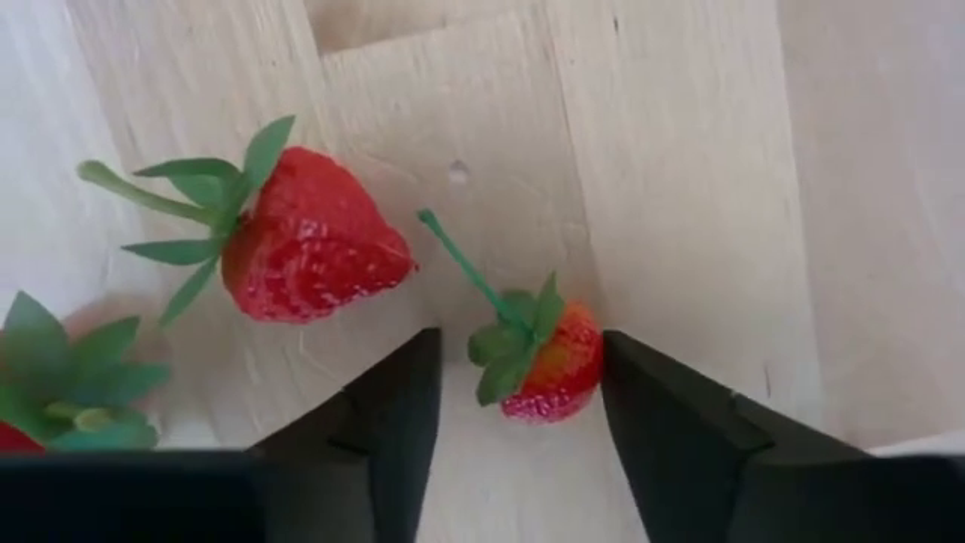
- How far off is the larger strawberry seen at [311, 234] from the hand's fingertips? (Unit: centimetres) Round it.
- 5 centimetres.
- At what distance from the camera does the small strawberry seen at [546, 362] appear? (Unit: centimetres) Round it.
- 10 centimetres.
